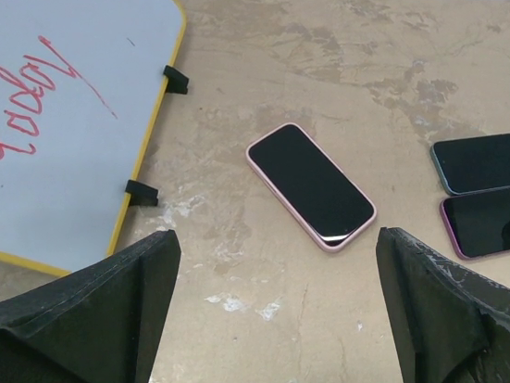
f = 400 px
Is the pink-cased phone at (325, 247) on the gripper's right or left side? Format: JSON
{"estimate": "right"}
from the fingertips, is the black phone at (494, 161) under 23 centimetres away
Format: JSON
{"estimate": false}
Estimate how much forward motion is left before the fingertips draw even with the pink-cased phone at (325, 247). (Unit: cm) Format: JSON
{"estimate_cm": 13.2}
